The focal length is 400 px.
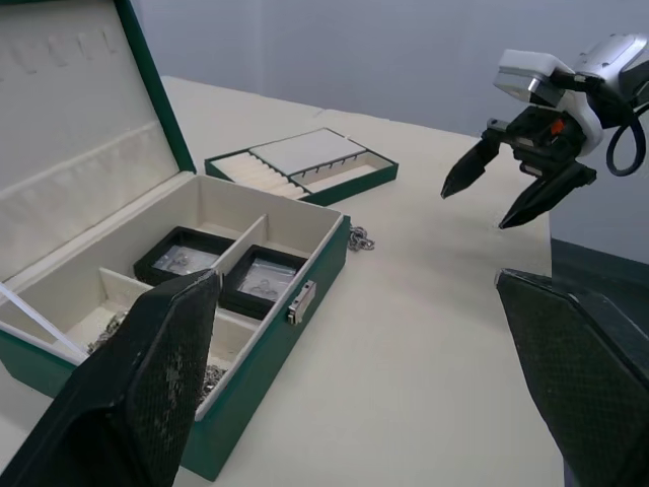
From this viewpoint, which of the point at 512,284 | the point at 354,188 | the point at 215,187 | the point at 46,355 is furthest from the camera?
the point at 354,188

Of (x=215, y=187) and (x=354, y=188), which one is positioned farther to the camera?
(x=354, y=188)

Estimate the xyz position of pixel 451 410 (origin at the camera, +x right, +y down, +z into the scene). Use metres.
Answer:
(0.088, 0.116, 0.274)

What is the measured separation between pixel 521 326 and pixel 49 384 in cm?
27.5

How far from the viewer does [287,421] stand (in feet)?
0.855

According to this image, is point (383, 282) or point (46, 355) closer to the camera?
point (46, 355)

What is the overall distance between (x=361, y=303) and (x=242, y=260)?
113 millimetres

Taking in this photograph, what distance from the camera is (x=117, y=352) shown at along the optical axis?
0.062 metres

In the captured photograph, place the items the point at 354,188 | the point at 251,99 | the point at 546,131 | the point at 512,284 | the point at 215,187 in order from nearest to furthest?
the point at 512,284 → the point at 546,131 → the point at 215,187 → the point at 354,188 → the point at 251,99

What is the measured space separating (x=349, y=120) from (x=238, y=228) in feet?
1.257

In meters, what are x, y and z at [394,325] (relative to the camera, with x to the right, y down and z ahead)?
(0.059, 0.069, 0.334)

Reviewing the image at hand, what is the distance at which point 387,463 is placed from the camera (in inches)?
9.58

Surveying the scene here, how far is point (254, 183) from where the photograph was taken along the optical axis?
0.474 metres

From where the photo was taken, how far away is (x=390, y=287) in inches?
14.60

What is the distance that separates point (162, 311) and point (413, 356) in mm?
268

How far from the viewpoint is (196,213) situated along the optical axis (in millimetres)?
408

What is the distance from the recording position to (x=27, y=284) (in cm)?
26.4

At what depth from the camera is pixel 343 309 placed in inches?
13.61

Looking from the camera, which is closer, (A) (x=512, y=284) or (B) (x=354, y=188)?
(A) (x=512, y=284)

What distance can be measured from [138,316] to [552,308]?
78 mm

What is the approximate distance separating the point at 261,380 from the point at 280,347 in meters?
0.028

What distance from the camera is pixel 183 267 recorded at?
0.356m

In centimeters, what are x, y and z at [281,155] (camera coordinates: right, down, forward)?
(-5.7, -11.5, 53.1)
